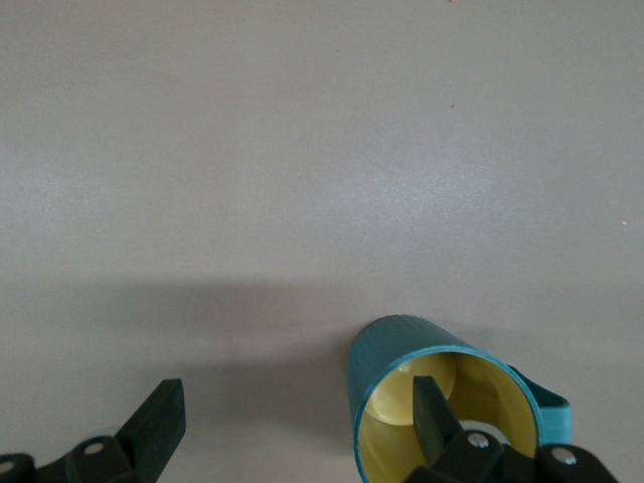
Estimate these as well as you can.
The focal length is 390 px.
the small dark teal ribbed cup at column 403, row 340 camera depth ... 19.7 centimeters.
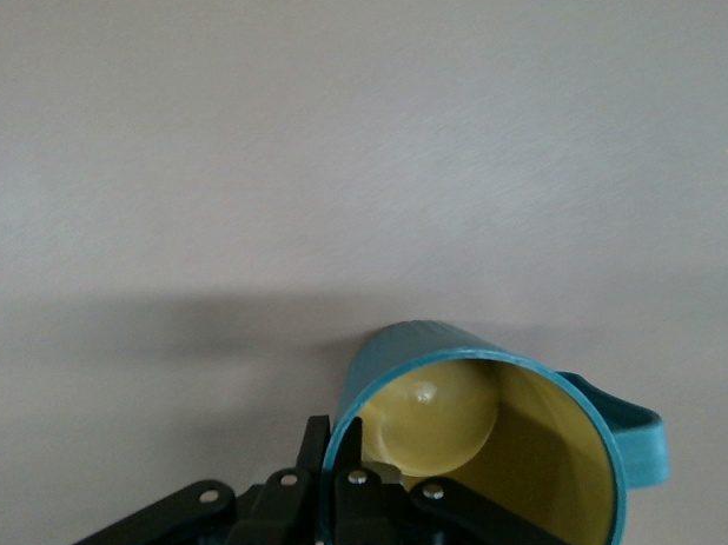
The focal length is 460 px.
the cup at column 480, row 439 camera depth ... 19.3 centimeters.
